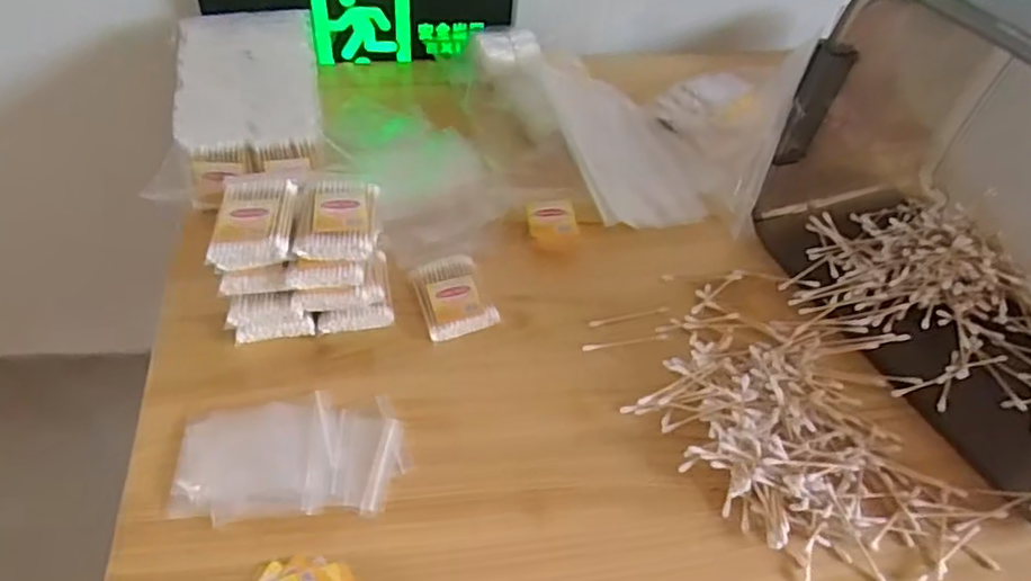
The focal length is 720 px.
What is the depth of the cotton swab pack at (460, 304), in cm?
59.4
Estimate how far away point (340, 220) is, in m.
0.545
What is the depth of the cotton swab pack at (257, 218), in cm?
55.0
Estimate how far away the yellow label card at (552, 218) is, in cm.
64.6
